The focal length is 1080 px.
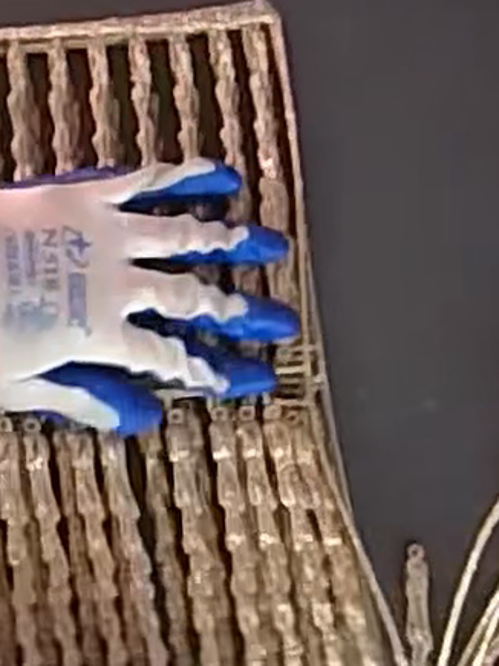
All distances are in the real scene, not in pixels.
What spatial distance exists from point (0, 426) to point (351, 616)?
0.596ft

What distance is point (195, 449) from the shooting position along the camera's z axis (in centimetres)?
50.2

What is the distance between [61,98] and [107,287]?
10.4 centimetres

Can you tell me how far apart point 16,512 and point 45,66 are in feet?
0.72

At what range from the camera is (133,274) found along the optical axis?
48.2 centimetres

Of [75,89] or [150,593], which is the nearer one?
[150,593]

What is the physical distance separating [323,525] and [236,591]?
50 mm

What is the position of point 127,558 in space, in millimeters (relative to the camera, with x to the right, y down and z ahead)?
(-55, 102, 486)

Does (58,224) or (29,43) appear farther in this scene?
(29,43)

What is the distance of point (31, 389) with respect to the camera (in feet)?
1.55

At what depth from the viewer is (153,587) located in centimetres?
48.7

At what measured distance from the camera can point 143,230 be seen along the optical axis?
486 mm

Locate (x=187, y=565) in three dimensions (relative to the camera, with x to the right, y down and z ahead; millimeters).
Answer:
(-29, 107, 492)

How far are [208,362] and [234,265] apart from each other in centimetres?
5.0

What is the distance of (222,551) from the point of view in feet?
1.61

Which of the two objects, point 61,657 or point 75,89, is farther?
point 75,89

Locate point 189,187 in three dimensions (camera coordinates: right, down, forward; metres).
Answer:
(-0.028, -0.067, 0.501)

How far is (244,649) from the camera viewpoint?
0.48 meters

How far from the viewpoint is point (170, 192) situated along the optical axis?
49.8cm

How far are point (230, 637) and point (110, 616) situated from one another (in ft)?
0.18

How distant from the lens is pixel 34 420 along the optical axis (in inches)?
19.50
